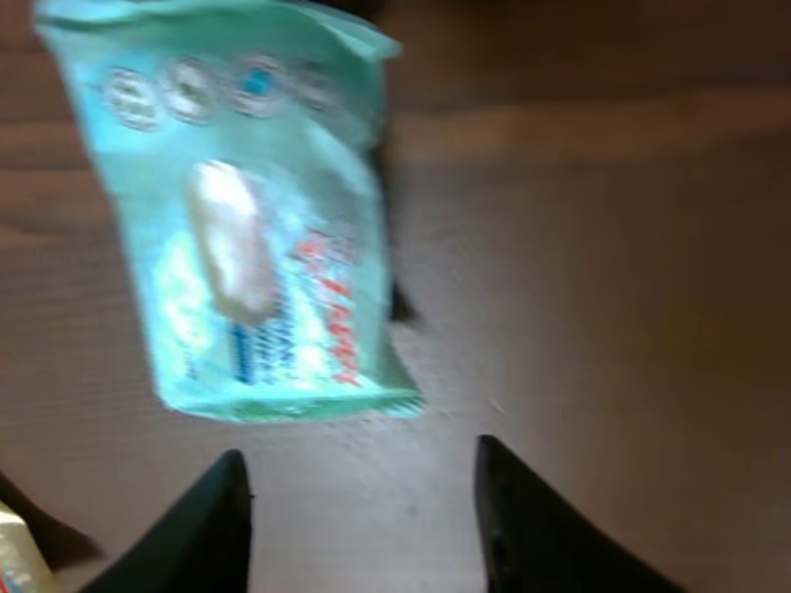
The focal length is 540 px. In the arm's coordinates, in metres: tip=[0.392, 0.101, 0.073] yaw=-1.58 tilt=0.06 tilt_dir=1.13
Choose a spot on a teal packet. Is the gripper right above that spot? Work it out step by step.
Teal packet: pixel (224, 88)
Going straight down, the gripper lands at: (357, 352)
Error right in the image ≈ -0.030 m
Error up in the image ≈ 0.065 m
Image right, in the arm's axes = (cos(yaw), sin(yaw)) = (cos(-1.58), sin(-1.58)) = (-0.009, -1.000)
Image up, in the arm's axes = (-sin(yaw), cos(yaw)) = (1.000, -0.009)
Move = error right × image right + error up × image up = -0.030 × (-0.009, -1.000) + 0.065 × (1.000, -0.009) = (0.065, 0.029) m
Goal = tip + move = (0.392, 0.101) + (0.065, 0.029) = (0.457, 0.130) m
Length of the move = √(0.065² + 0.029²) = 0.071 m
Lined up (within 0.02 m)? 0.071 ≥ 0.02, so no
